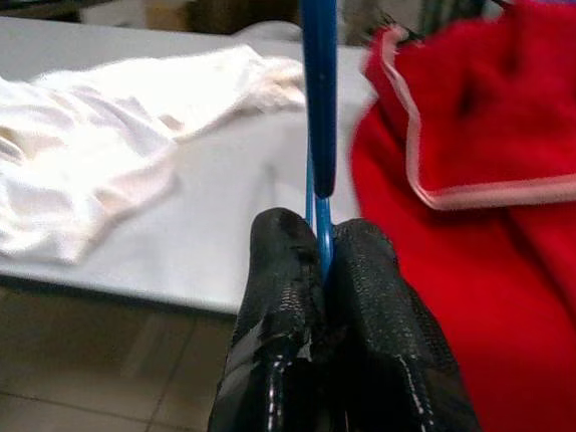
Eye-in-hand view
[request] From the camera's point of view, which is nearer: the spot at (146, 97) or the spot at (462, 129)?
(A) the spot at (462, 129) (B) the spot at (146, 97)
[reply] (A)
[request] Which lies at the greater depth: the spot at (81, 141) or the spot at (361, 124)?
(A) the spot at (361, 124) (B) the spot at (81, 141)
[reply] (A)
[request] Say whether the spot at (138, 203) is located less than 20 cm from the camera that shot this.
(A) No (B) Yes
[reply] (A)
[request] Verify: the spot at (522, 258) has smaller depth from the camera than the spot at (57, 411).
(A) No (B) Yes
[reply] (B)
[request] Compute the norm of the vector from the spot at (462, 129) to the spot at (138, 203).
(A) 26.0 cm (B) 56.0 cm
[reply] (A)
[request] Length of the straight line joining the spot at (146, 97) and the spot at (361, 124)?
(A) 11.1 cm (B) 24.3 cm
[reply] (B)
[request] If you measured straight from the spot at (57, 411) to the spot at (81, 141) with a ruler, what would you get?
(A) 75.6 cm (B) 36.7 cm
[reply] (A)
